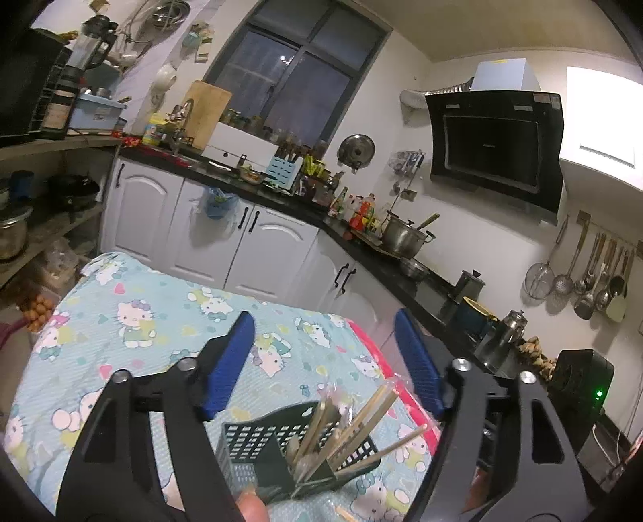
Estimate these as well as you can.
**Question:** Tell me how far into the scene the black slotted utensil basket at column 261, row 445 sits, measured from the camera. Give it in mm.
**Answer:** Approximately 222 millimeters.

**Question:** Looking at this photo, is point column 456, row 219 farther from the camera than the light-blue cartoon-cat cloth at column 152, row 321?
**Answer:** Yes.

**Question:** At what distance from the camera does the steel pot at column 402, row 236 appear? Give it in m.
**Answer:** Approximately 1.214 meters.

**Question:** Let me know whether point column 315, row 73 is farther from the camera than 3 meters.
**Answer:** No.

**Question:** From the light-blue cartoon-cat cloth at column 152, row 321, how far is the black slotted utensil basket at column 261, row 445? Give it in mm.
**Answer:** Approximately 317 millimeters.

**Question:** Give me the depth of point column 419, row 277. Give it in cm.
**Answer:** Approximately 97.5 centimeters.

